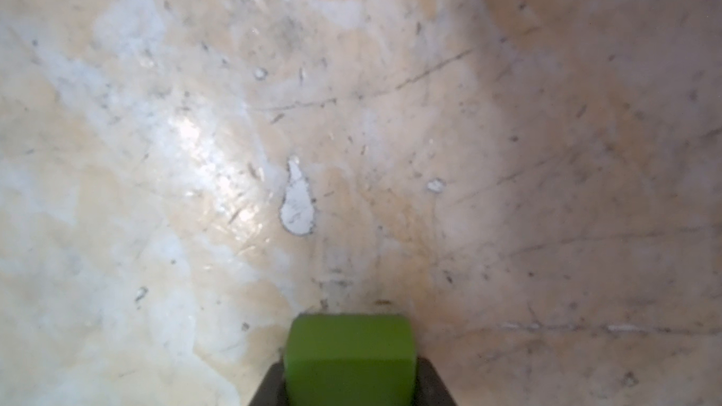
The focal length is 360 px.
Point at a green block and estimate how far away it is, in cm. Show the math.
Pixel: (348, 355)
Endpoints: (286, 390), (413, 390)
Span in pixels = 413 - 286 = 127 px
True span ~ 3.0 cm
Distance from the camera = focal length * true span / span in pixels = 360 * 3.0 / 127 = 8.5 cm
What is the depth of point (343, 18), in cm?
7.6
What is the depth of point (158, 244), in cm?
9.0
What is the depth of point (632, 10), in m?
0.075
